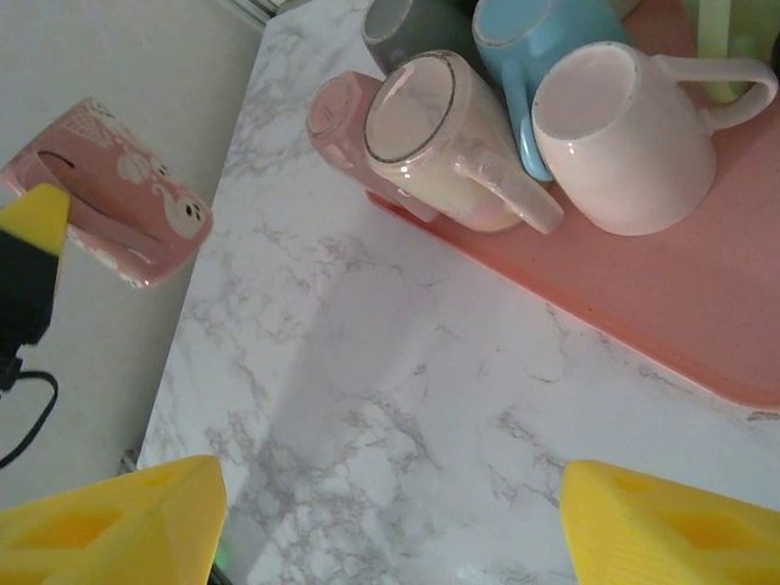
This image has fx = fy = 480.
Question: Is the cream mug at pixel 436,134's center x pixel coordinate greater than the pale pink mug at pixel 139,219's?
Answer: yes

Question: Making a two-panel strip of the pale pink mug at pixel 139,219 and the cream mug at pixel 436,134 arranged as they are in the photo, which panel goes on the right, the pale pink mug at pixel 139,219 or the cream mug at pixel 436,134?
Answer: the cream mug

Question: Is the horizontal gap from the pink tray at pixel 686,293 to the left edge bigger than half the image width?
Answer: yes

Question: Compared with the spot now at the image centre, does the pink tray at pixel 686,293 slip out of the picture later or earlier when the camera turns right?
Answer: later

